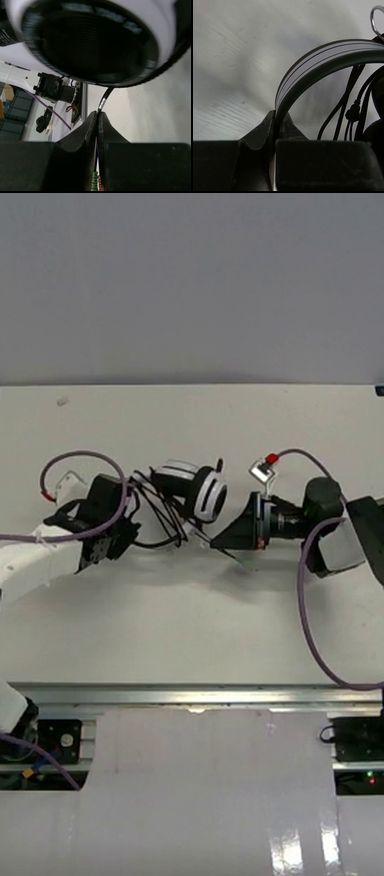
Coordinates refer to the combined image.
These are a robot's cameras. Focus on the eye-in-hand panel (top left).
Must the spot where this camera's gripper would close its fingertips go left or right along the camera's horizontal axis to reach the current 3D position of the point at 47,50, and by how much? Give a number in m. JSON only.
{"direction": "left", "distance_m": 0.028}

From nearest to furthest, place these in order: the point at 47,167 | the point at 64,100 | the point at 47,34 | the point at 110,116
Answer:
the point at 47,167, the point at 47,34, the point at 110,116, the point at 64,100

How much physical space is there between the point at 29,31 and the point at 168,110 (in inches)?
6.25

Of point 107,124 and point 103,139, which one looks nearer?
point 103,139

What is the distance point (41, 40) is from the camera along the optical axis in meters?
0.079

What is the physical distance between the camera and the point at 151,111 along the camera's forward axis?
0.201 m

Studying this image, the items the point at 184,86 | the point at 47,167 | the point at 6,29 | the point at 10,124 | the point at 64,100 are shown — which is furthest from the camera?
the point at 10,124

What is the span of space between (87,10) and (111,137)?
61mm

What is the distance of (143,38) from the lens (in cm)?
6.4

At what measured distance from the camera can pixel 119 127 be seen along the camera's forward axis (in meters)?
0.259

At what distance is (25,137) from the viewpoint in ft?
7.841

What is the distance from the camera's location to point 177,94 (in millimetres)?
169

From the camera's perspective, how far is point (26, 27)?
0.242 feet

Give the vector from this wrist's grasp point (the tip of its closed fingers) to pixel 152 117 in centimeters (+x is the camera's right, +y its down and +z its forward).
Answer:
(7.0, 0.9, 4.6)

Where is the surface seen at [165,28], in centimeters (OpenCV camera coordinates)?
(2.8, -2.7, 6.0)

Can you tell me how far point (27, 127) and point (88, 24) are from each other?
8.789 feet

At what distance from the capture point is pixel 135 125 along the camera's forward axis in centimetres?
22.3

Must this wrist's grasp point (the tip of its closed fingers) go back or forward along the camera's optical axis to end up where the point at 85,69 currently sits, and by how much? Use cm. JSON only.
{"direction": "back", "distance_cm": 5.5}

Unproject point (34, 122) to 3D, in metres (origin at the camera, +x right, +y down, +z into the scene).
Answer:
(-0.975, 0.440, 2.559)

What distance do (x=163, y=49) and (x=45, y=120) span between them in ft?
3.375

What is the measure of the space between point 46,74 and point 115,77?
0.469 metres

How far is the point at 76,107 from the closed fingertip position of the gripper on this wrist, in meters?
0.412

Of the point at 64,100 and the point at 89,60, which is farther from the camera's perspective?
the point at 64,100

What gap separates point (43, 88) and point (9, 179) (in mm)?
513

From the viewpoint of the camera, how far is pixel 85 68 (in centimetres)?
9.4

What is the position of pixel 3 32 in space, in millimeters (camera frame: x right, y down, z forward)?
(-136, -94, 239)

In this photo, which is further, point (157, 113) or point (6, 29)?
point (6, 29)
